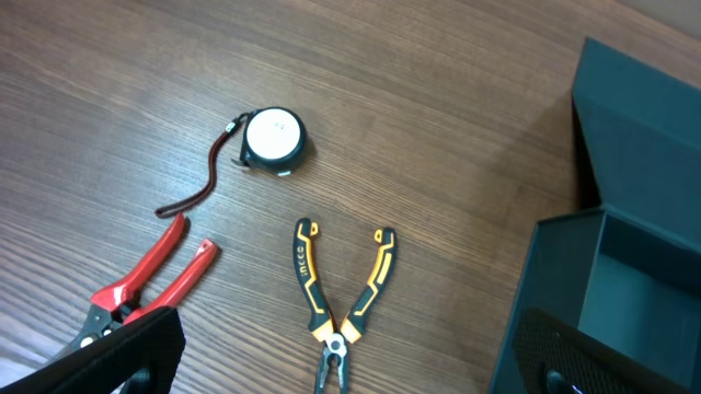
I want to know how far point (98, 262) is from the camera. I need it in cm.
29.4
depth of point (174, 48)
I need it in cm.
34.1
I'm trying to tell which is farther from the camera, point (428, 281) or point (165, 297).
point (428, 281)
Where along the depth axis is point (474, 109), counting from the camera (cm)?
37.5
